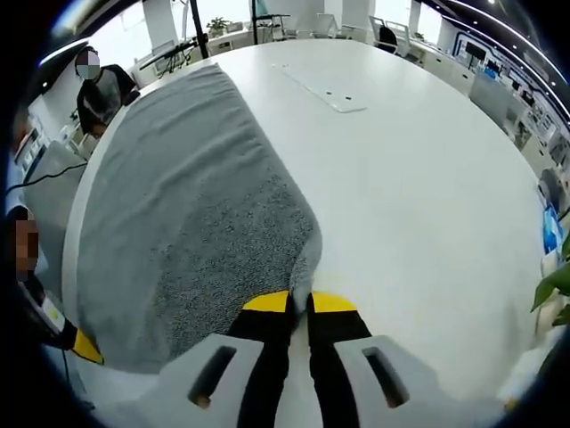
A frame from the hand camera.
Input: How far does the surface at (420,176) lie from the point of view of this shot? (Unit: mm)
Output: 167 mm.
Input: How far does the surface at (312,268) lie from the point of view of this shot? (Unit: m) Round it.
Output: 0.13 m.
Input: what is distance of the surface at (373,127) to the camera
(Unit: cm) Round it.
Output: 21 cm.
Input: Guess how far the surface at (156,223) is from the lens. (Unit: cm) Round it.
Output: 15 cm.
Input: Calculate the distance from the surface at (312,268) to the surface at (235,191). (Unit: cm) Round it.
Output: 10 cm.
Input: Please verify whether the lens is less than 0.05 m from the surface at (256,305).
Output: No.
